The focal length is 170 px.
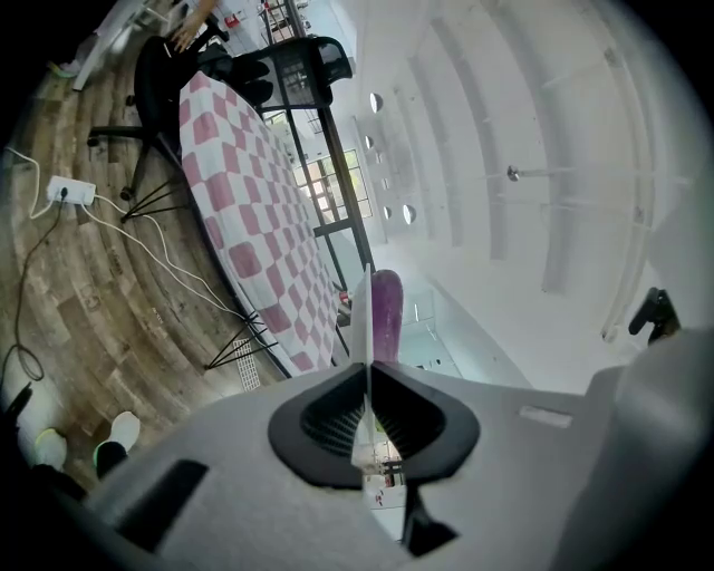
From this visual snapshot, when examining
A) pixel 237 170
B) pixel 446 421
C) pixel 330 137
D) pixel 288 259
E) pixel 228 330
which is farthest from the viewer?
pixel 228 330

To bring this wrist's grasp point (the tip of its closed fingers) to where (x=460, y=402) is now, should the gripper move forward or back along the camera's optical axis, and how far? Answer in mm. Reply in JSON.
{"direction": "back", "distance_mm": 53}

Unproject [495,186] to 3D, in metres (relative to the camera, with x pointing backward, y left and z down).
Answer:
(-2.595, -2.770, -2.000)

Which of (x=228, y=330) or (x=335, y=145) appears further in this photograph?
(x=228, y=330)

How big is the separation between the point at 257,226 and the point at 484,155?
438.0 cm

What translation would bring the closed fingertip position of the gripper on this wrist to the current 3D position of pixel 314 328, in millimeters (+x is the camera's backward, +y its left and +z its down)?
(-544, 195, 125)

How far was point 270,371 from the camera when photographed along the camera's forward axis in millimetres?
1272

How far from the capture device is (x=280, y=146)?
27.32 inches

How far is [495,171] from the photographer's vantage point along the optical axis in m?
2.44

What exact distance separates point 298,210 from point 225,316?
0.91m

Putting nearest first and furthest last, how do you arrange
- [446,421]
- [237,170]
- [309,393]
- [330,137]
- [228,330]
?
[446,421], [309,393], [237,170], [330,137], [228,330]

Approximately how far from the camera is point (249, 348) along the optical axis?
1121mm

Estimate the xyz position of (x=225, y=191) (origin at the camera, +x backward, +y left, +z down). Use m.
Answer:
(-0.320, 0.334, -0.232)

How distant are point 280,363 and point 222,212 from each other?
4.718 ft

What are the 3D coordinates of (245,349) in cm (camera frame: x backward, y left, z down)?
(-108.6, 86.7, 49.7)

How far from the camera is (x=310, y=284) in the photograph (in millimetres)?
747

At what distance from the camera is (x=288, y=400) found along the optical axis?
62mm

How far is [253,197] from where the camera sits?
432 mm

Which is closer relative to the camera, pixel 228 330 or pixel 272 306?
pixel 272 306

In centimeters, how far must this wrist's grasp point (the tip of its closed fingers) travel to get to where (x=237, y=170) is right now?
57.5

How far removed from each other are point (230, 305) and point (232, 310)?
45 mm

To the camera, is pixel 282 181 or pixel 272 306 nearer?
pixel 272 306

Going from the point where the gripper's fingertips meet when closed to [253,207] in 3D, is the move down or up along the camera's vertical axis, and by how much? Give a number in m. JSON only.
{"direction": "up", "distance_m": 0.281}

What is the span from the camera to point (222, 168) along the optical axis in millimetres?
302

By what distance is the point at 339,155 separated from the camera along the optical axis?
32.16 inches

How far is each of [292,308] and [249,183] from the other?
1.395 feet

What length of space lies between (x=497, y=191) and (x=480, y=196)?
478mm
